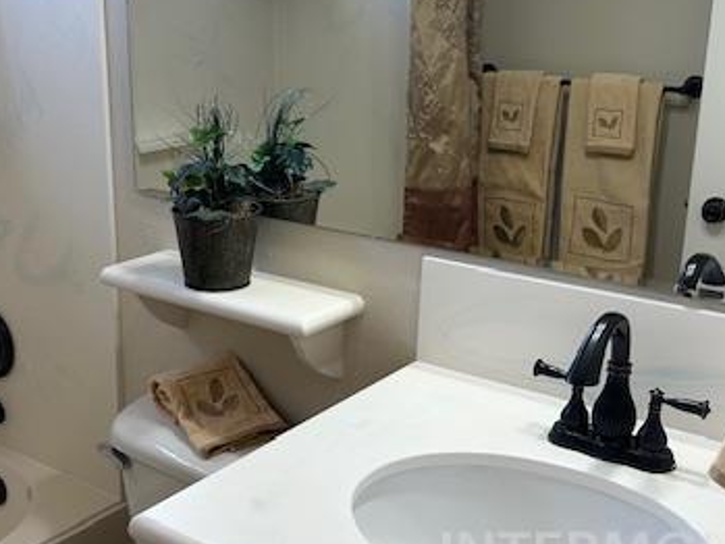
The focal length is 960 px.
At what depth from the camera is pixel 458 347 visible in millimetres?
1464

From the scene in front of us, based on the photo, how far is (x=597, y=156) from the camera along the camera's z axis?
1319mm

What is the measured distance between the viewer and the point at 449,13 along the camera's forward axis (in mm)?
1423

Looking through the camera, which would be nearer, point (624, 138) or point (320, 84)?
point (624, 138)

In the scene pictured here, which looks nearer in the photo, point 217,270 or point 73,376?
point 217,270

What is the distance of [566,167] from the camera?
135 cm

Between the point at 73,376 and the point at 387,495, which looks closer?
the point at 387,495

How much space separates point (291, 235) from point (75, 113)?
0.54m

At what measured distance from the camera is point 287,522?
1074mm

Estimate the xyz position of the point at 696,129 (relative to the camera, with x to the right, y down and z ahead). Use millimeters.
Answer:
(415, -178, 1253)

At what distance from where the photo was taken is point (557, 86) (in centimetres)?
134

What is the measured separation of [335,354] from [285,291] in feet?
0.43

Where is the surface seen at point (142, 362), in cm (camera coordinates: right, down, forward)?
(-44, 18, 190)

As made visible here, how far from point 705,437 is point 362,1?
80 centimetres

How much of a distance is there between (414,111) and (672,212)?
42 centimetres

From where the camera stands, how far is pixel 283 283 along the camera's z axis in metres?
1.63

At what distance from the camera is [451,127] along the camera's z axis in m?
1.46

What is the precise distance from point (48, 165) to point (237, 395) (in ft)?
2.12

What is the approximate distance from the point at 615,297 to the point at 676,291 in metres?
0.07

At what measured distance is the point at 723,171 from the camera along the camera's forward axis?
1248 millimetres

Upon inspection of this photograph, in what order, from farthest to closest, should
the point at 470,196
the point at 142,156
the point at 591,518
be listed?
1. the point at 142,156
2. the point at 470,196
3. the point at 591,518

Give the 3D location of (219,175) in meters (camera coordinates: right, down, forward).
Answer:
(-0.23, -0.16, 1.55)

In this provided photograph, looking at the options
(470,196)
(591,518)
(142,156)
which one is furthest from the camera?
(142,156)
